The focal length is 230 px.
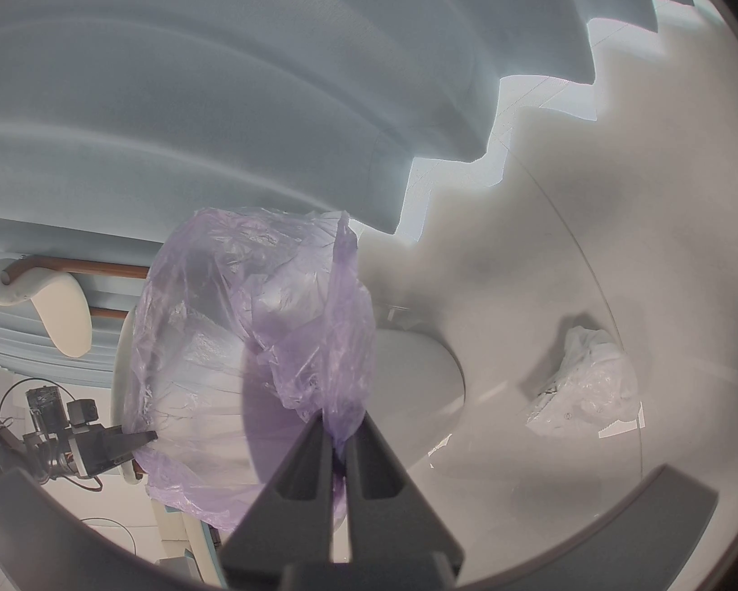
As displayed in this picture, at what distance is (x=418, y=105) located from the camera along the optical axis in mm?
229

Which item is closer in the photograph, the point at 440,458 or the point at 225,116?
the point at 225,116

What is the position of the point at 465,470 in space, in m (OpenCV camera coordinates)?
(0.144, 0.249, 0.279)

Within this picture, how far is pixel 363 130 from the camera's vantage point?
0.941 ft

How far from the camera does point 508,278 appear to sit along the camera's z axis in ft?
0.938

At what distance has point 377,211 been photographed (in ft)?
1.156

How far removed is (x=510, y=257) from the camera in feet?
0.936

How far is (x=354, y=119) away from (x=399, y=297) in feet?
0.951

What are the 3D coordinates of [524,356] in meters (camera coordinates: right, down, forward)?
(0.193, 0.074, 0.258)

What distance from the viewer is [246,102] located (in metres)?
0.185

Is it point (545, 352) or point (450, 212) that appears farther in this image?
point (450, 212)

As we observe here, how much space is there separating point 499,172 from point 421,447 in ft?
1.215

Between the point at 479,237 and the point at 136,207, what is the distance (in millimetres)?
524

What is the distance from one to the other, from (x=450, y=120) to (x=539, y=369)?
31.4 centimetres

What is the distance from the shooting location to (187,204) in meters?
0.296

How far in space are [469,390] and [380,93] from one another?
1.304 feet

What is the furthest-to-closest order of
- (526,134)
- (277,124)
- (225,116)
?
(526,134) → (277,124) → (225,116)

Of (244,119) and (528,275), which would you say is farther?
(528,275)

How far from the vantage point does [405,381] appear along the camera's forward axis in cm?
23.0

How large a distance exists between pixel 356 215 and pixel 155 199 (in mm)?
322

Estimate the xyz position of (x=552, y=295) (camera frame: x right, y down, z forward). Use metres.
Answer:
(0.219, 0.001, 0.242)

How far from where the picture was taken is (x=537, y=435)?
22.4 centimetres

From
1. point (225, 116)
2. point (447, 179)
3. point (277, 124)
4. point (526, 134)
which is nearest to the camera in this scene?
point (225, 116)
